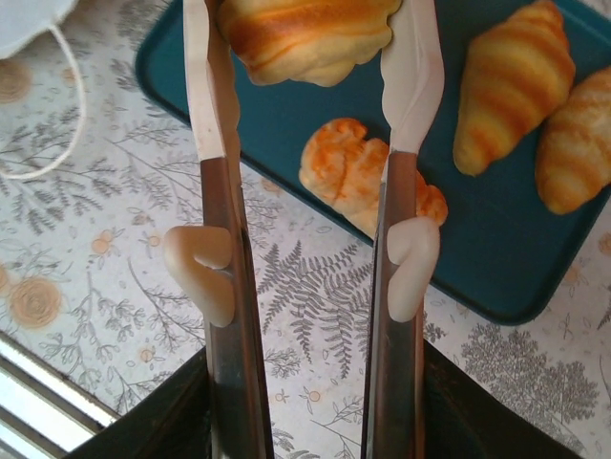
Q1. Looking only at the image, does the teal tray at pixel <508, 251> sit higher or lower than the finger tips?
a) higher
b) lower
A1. a

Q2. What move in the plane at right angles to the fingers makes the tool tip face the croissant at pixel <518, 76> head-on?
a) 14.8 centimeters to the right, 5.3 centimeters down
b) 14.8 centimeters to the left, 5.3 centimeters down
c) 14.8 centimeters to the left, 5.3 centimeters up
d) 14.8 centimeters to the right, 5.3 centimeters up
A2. d

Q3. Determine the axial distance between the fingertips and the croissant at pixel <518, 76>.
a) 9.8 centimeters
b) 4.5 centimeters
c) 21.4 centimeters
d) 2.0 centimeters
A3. c

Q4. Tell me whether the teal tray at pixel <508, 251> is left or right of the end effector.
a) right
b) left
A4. a

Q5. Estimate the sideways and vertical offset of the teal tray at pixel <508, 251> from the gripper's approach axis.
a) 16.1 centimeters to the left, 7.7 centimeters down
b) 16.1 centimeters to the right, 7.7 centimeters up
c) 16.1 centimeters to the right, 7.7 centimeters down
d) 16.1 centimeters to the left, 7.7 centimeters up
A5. c

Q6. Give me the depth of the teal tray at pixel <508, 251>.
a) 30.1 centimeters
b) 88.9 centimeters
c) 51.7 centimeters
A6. a

